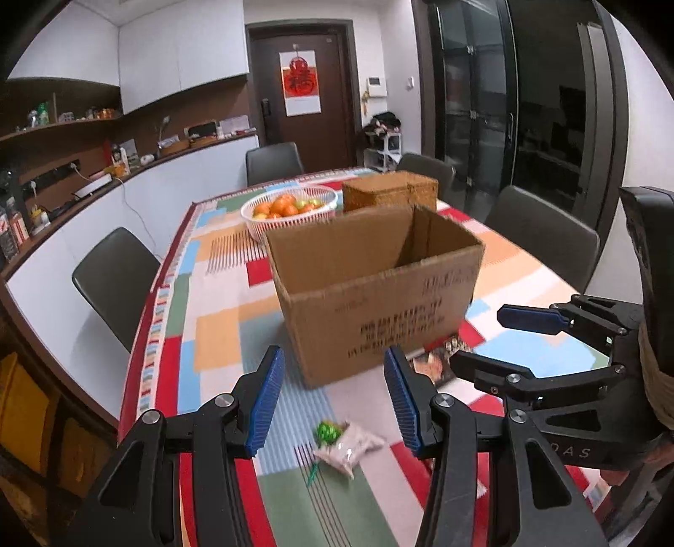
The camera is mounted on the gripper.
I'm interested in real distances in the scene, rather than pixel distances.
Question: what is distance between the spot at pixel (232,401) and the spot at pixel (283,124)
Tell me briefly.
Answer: ~2525 mm

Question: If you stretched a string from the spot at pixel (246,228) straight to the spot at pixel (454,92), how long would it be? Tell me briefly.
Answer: Around 1773 mm.

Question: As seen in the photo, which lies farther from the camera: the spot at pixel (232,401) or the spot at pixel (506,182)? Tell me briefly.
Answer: The spot at pixel (506,182), by depth.

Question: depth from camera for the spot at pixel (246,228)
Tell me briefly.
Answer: That's 717 mm.

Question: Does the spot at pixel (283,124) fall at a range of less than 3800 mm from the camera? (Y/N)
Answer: Y

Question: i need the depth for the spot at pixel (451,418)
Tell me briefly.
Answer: Its depth is about 67 mm.

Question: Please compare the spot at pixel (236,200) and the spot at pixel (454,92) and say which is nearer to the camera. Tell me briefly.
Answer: the spot at pixel (236,200)

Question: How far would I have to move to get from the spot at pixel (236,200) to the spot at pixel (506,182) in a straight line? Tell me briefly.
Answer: Roughly 1522 mm in a straight line.

